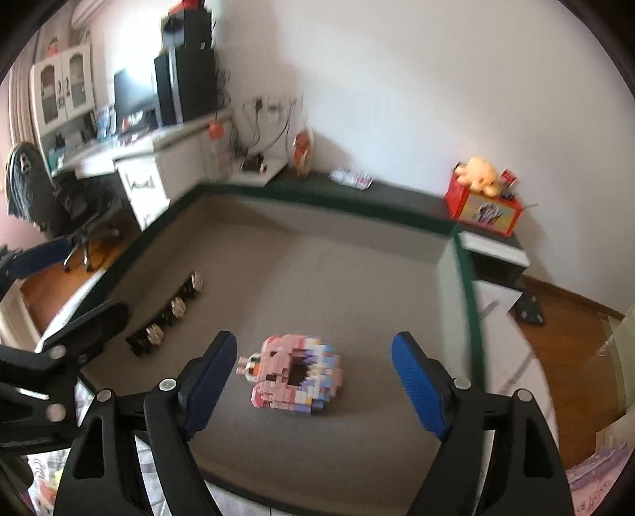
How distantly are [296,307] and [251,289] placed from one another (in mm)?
43

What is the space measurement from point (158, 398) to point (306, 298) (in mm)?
150

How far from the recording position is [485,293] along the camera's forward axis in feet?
0.690

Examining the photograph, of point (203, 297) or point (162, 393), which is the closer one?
point (162, 393)

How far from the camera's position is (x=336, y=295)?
0.205 metres

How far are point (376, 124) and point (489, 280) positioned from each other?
81.2cm

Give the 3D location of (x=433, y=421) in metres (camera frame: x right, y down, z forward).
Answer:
(0.040, 0.049, 0.062)

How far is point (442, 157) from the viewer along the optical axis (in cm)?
90.2

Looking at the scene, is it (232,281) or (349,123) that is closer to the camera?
(232,281)

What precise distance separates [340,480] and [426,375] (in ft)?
0.308

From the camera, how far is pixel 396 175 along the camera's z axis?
3.400ft

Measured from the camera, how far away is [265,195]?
0.238 m

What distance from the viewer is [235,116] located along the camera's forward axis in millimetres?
1005

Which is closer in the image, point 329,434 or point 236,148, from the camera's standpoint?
point 329,434

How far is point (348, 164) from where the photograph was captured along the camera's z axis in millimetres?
1069

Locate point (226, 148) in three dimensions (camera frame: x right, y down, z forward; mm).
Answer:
(-369, -527, 900)

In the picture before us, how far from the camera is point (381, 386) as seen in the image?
14.9 cm

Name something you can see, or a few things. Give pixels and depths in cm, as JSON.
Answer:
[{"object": "pink brick model", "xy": [295, 374], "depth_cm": 14.5}]
